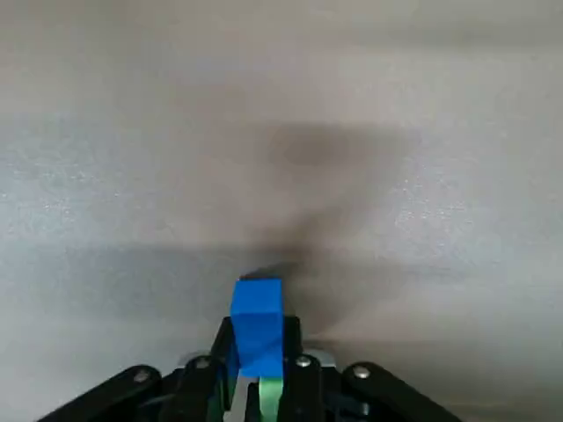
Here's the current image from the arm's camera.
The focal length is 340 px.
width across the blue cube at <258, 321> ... 1.8 centimetres
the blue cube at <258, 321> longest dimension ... 3.9 centimetres
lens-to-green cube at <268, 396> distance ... 13.8 centimetres
